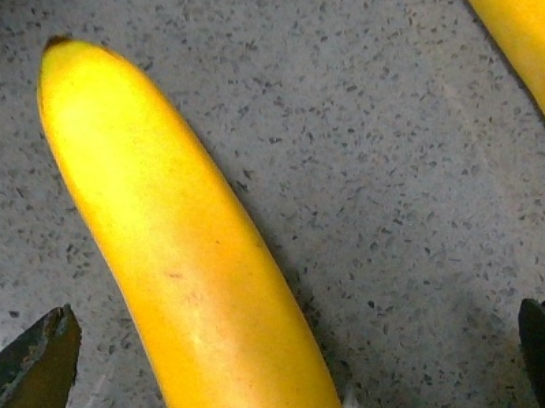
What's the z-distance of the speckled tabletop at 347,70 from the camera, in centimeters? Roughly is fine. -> 17 centimeters.
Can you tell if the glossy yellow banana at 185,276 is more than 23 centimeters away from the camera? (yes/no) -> No.
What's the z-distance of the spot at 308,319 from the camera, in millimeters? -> 142 millimeters.
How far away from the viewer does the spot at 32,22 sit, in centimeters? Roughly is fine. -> 16 centimeters.
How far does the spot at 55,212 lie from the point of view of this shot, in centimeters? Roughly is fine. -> 14 centimeters.
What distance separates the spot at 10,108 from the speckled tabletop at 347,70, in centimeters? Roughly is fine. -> 10 centimeters.
